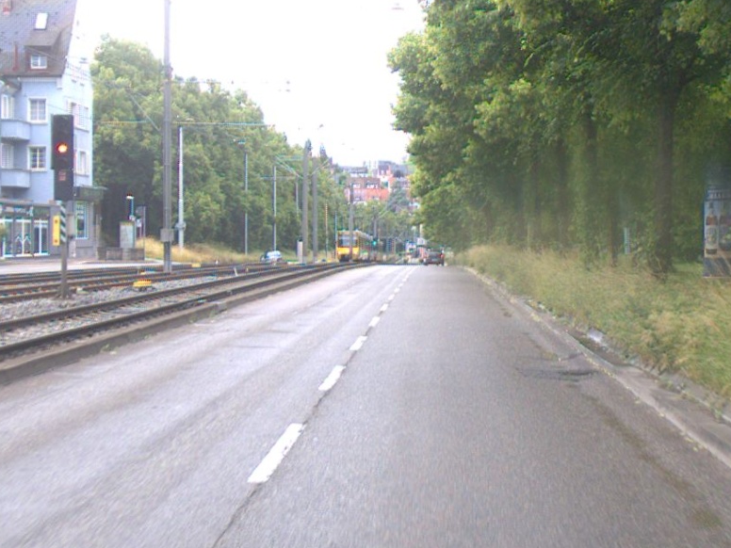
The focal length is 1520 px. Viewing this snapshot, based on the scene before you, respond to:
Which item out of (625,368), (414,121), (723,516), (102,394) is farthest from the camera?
(414,121)

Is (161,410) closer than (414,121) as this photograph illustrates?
Yes

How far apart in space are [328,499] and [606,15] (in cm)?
2078

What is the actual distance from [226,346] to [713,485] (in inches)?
500

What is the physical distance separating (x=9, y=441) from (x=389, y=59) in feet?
115

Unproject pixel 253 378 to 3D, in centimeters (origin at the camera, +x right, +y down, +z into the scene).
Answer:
(-123, 109, 1704)

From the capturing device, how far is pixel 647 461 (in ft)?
36.6

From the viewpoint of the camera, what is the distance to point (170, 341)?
22798mm

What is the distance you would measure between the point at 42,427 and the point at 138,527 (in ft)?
14.5

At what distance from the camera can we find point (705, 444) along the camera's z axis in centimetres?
1188

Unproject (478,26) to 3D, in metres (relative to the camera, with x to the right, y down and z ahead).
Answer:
(2.14, -4.49, 28.77)

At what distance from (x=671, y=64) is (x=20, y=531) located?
19.0 m

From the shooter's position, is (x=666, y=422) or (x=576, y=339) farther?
(x=576, y=339)

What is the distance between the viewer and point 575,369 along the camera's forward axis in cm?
1935

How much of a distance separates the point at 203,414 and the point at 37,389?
9.34ft

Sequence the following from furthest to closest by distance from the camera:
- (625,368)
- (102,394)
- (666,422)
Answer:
(625,368)
(102,394)
(666,422)

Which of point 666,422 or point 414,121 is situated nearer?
point 666,422

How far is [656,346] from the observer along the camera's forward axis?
15680 millimetres

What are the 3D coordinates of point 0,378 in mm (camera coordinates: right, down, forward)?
(-3535, 965, 15114)

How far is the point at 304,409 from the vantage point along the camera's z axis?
46.0 feet

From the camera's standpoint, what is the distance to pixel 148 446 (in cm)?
1134

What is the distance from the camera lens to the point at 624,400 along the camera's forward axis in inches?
601

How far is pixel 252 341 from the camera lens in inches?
912
